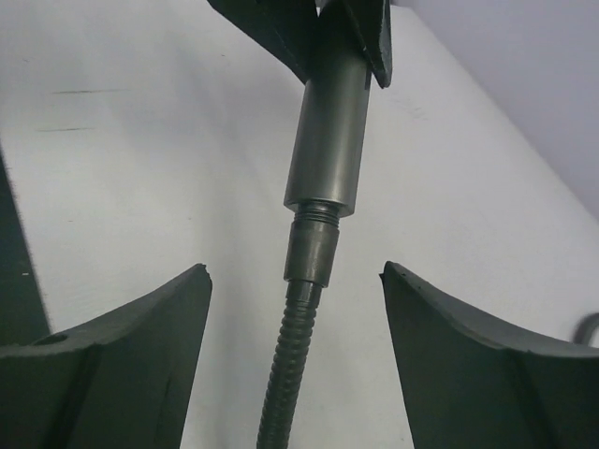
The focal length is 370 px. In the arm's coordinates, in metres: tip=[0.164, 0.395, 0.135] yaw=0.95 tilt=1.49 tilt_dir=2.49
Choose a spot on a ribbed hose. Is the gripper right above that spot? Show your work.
Ribbed hose: at (302, 294)
Spot straight below the gripper: (297, 272)
Error right in the image ≈ 0.004 m
Error up in the image ≈ -0.008 m
Image right, in the arm's axes = (cos(yaw), sin(yaw)) = (cos(0.95), sin(0.95)) = (0.582, 0.813)
Image up, in the arm's axes = (-sin(yaw), cos(yaw)) = (-0.813, 0.582)
Move = error right · image right + error up · image up = 0.004 · (0.582, 0.813) + (-0.008) · (-0.813, 0.582) = (0.009, -0.001) m
Target = tip + move = (0.164, 0.395) + (0.009, -0.001) = (0.173, 0.394) m
Distance to move = √(0.009² + (-0.001)²) = 0.009 m
Lined up (within 0.02 m)? 0.009 < 0.02, so yes
